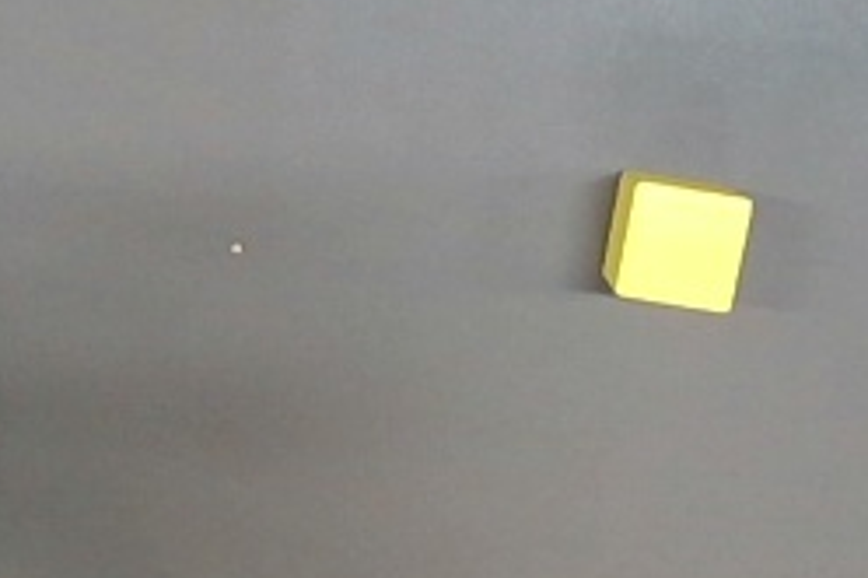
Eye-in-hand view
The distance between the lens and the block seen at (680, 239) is 22 inches.
